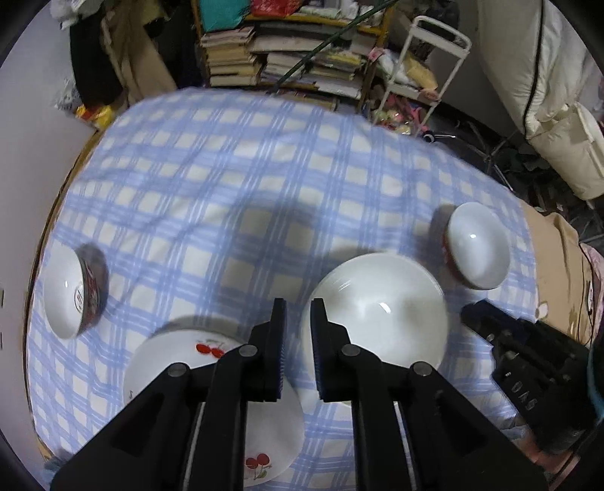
Seen from the camera, the spot at (290, 50) lies at a depth of 0.65 meters.
Seen from the camera, the spot at (458, 101) lies at a depth of 0.87 meters.
Seen from the camera, the spot at (293, 403) lies at a depth of 0.18 meters.
